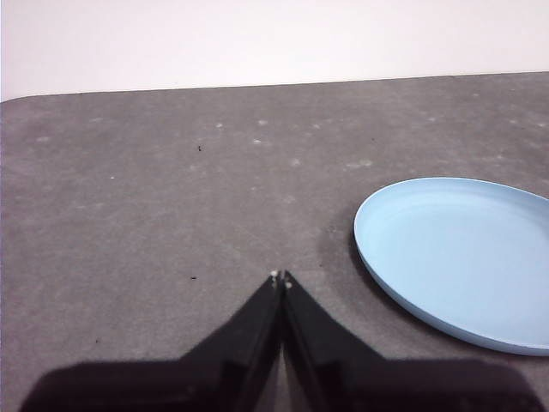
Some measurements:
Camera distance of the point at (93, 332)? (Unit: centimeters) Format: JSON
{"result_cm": 26.2}
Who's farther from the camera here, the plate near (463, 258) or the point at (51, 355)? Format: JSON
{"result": "plate near (463, 258)"}
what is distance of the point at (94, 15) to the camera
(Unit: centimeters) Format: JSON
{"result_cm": 65.3}
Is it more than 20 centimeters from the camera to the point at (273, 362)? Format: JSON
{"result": false}
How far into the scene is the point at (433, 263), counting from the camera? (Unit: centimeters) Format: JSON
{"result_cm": 31.6}
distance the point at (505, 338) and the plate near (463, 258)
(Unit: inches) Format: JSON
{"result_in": 3.1}
